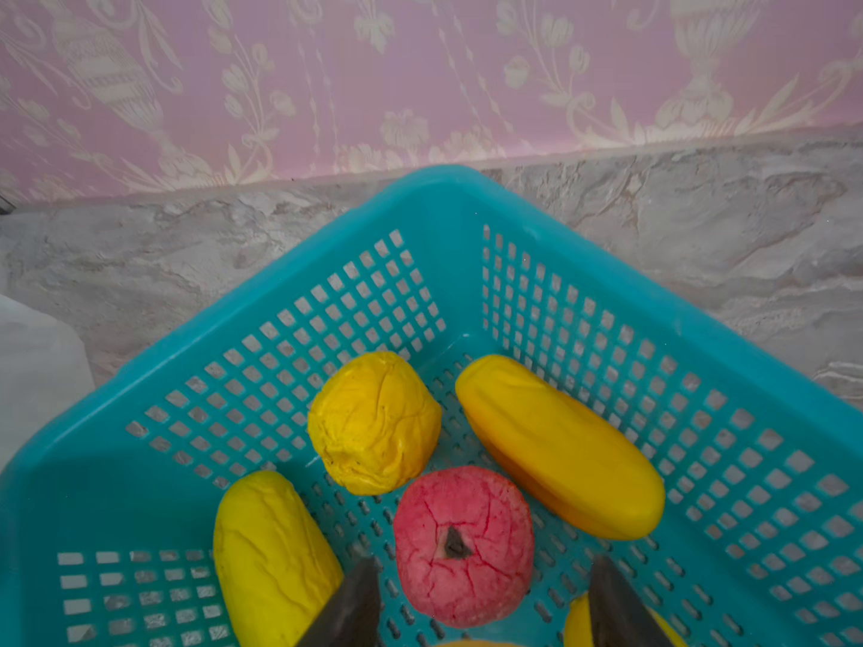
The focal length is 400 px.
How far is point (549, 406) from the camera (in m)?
0.22
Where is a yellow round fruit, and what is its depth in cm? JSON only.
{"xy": [374, 422], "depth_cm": 21.1}
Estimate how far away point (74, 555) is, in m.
0.17
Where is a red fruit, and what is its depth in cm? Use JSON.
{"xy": [460, 544], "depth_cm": 17.8}
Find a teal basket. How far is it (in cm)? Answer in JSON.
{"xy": [450, 180], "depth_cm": 23.9}
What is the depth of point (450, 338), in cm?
30.6
